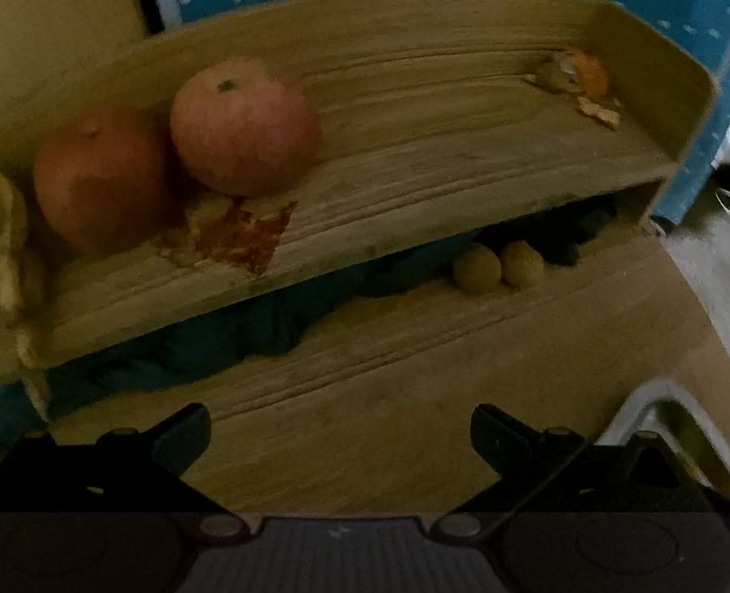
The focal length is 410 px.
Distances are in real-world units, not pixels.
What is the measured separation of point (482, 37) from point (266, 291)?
0.649 feet

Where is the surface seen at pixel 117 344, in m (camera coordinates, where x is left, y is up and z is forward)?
(0.118, -0.022, 0.168)

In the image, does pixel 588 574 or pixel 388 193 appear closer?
pixel 588 574

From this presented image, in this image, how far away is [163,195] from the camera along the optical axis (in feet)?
0.518

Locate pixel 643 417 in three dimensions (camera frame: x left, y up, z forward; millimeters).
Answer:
(-158, -66, 182)

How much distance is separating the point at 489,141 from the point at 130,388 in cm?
23.6

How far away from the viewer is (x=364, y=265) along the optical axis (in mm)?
196

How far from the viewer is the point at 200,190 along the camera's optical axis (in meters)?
0.183

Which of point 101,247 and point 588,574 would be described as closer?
point 588,574

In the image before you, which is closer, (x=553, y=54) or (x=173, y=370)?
(x=173, y=370)

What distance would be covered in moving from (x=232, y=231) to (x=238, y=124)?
0.050 metres

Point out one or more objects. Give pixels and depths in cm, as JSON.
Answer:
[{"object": "raised wooden shelf", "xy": [448, 159], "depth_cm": 19.3}, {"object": "wooden tabletop", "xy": [365, 412], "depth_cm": 19.9}]

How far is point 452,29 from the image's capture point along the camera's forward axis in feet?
0.644

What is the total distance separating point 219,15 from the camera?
6.04 inches

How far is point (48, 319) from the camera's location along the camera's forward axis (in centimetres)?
15.0

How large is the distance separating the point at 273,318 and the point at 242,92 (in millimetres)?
105

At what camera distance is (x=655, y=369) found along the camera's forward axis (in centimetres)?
20.4

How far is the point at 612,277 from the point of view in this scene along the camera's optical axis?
23.6 cm
